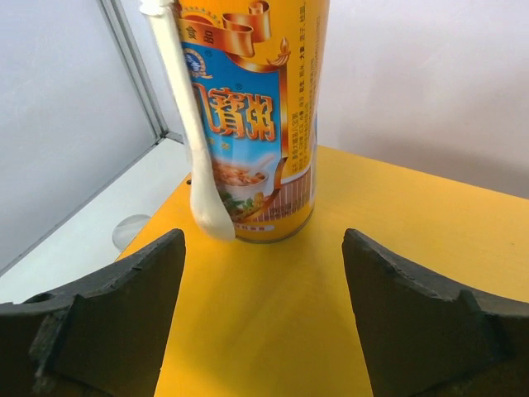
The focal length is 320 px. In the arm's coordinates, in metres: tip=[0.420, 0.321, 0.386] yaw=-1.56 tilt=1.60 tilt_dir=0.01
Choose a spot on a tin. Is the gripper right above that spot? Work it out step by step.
Tin: at (252, 53)
Where the gripper would land: (267, 268)
Gap right in the picture ≈ 0.003 m
Gap up in the picture ≈ 0.015 m
Picture right, in the arm's axes = (cos(yaw), sin(yaw)) = (cos(-1.56), sin(-1.56)) = (0.011, -1.000)
Picture up, in the arm's axes = (-sin(yaw), cos(yaw)) = (1.000, 0.011)
Move = gap right × picture right + gap up × picture up = 0.003 × (0.011, -1.000) + 0.015 × (1.000, 0.011) = (0.015, -0.003) m
Target = tip + move = (0.420, 0.321) + (0.015, -0.003) = (0.435, 0.318) m
Distance to move = √(0.015² + (-0.003)²) = 0.015 m
Lined up (within 0.02 m)? 0.015 < 0.02, so yes
